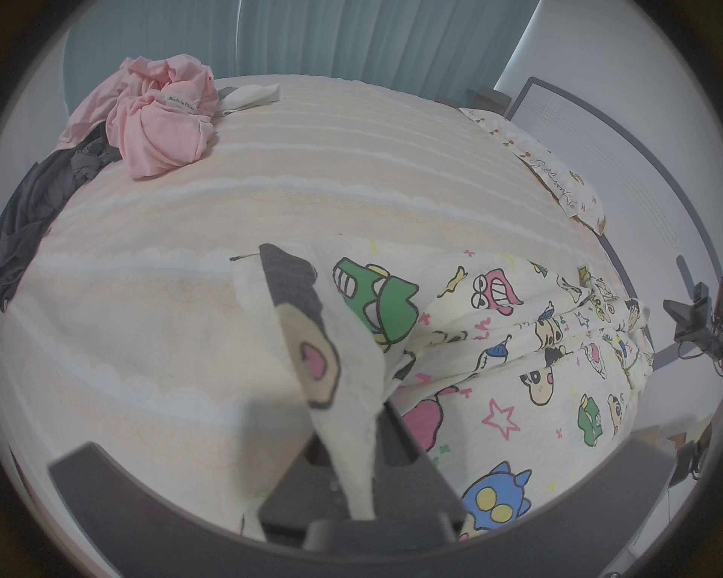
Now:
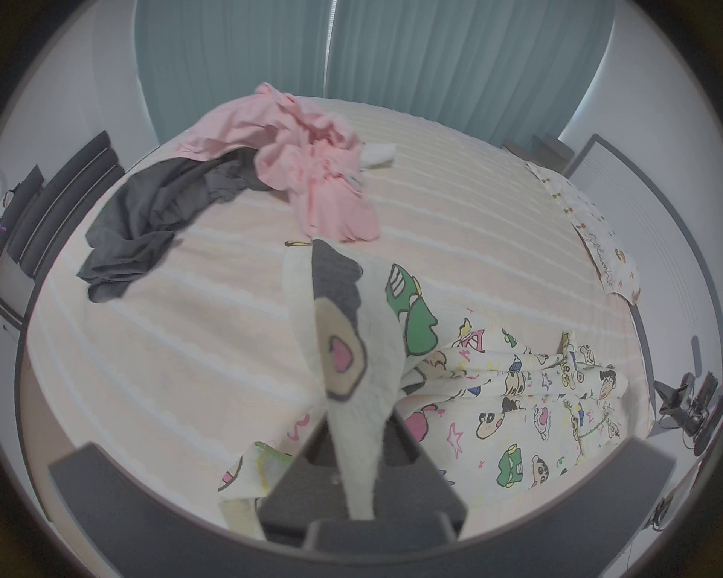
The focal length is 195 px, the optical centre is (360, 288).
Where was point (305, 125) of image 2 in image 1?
[150, 77]
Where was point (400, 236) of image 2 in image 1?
[241, 148]
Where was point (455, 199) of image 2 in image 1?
[346, 116]
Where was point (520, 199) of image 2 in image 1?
[445, 126]
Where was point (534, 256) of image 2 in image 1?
[464, 164]
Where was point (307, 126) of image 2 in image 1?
[151, 78]
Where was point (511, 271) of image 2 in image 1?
[424, 170]
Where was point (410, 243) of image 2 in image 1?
[252, 151]
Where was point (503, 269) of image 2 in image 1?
[409, 167]
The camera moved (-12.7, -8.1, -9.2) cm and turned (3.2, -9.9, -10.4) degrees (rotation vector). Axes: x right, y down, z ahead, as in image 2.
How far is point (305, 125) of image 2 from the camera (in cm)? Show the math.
Same point in image 1: (150, 77)
Lens distortion: too large to triangulate
Estimated depth ≈ 22.4 cm
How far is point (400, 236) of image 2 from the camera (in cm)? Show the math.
Same point in image 1: (241, 148)
Lens distortion: too large to triangulate
Estimated depth ≈ 27.5 cm
